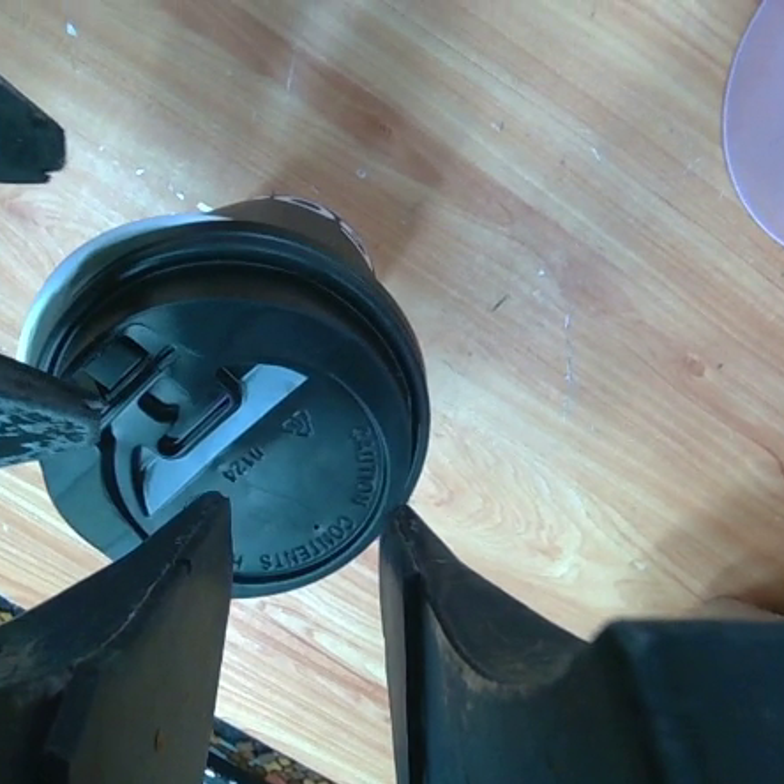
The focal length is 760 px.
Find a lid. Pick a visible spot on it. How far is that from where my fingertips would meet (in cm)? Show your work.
Where the fingertips would meet: pixel (302, 511), depth ≈ 14.9 cm
Lid: pixel (233, 336), depth ≈ 14.6 cm
Ahead = object depth - fingertip depth = 14.6 - 14.9 = -0.3 cm
Right of the fingertips ≈ -1.3 cm
Down from the fingertips ≈ -3.4 cm
Total distance = √(ahead² + right² + down²) = √((-0.3)² + (-1.3)² + (-3.4)²) = 3.7 cm
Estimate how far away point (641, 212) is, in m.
0.244
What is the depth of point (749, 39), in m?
0.217
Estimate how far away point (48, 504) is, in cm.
32.6
